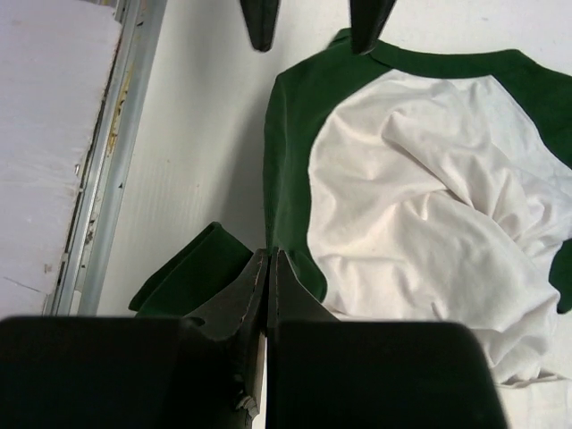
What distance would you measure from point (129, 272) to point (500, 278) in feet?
1.085

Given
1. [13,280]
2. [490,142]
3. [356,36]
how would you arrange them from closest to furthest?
[356,36] → [13,280] → [490,142]

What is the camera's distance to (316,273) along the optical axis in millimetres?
330

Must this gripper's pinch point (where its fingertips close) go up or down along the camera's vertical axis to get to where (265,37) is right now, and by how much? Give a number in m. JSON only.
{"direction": "up", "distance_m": 0.101}

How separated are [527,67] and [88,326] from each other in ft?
1.552

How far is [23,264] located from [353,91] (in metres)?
0.362

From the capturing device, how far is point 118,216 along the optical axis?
338mm

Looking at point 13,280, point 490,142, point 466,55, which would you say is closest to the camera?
point 13,280

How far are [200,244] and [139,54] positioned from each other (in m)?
0.299

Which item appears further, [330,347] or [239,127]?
[239,127]

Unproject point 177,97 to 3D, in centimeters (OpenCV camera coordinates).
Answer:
(-11.0, -12.4, 35.3)

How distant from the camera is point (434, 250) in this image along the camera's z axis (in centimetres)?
32.9

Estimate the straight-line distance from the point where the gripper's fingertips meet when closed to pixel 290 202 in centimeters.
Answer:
18.2

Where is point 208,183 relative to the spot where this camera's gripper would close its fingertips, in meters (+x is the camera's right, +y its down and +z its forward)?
(-0.071, -0.052, 0.198)

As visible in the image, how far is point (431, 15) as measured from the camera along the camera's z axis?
384 millimetres

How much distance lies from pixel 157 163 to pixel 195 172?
0.038 meters

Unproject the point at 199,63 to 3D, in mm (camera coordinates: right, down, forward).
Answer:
(-89, -161, 358)

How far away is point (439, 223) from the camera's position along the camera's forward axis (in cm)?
33.2

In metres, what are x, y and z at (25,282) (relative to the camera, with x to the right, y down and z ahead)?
(-0.242, 0.059, 0.321)

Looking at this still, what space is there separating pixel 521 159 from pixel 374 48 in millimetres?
197

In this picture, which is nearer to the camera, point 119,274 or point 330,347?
point 330,347

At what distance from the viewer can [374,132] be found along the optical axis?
0.365m

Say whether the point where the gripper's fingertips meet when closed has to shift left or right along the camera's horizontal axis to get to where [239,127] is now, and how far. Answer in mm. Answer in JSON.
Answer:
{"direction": "left", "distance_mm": 41}

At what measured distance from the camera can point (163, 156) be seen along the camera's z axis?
34.7 centimetres

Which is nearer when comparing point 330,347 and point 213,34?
point 330,347

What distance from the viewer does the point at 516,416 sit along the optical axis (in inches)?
11.95

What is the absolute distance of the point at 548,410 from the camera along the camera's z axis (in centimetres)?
32.2
